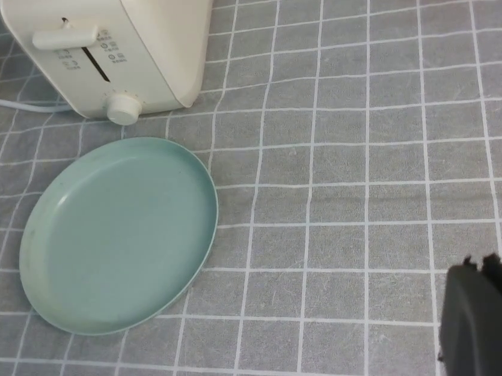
Let's figure out how wide the plate is. Round it.
Answer: 19 cm
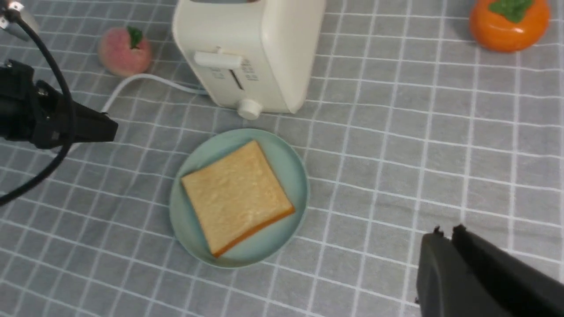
Let's figure out how wide the slice is. Round it.
Answer: 11 cm
